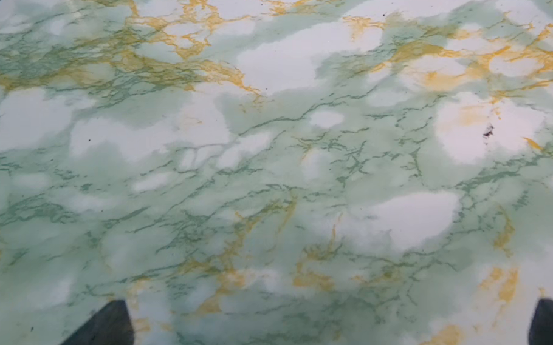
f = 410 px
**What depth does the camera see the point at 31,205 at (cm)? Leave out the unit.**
21.7

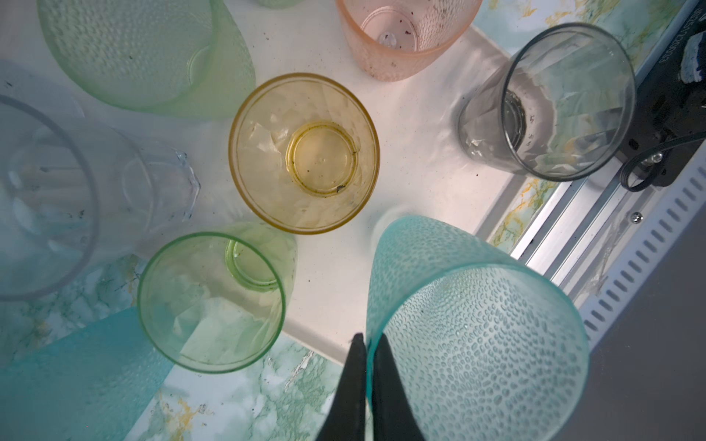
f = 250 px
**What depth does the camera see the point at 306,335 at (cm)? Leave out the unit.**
21.4

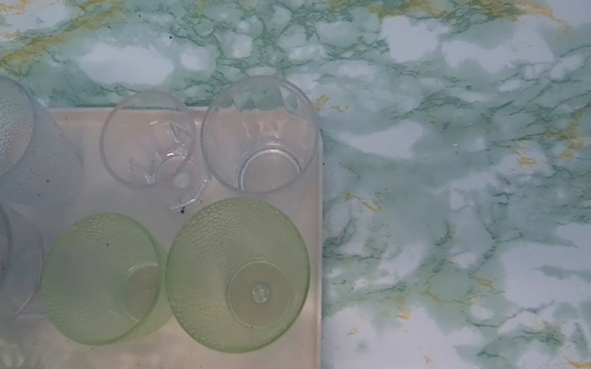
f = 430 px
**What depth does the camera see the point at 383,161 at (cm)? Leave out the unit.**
34.3

